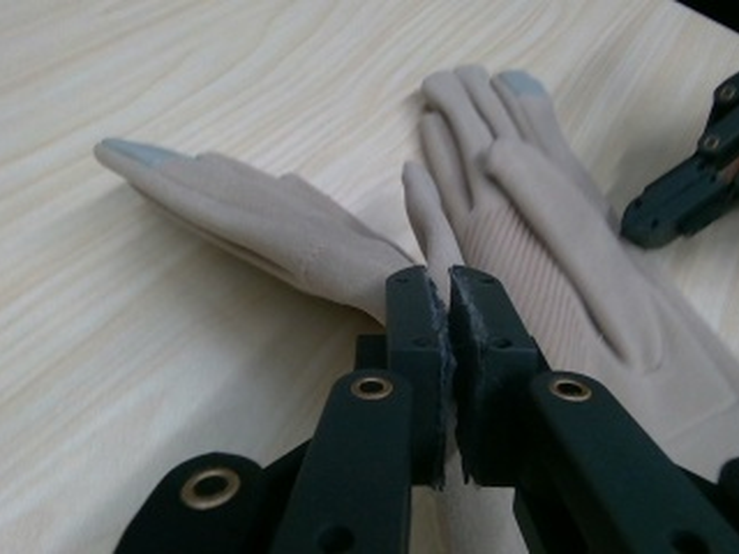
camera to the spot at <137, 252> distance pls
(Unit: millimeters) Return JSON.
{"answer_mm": 184}

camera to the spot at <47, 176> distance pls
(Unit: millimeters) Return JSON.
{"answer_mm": 195}

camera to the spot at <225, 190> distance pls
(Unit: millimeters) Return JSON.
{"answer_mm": 173}

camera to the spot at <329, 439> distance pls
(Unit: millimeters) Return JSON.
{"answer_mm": 63}

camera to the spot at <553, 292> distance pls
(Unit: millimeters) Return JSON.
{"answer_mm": 183}

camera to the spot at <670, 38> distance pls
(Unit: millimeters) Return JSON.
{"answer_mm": 334}

